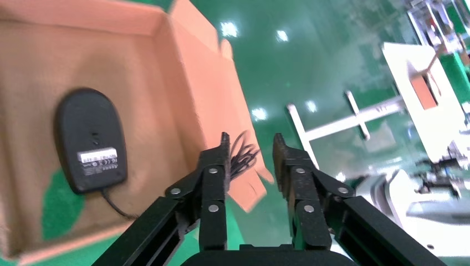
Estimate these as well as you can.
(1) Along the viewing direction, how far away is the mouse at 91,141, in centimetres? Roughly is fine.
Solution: The camera is 26 centimetres from the mouse at 91,141.
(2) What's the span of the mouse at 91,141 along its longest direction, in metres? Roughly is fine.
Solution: It comes to about 0.12 metres.
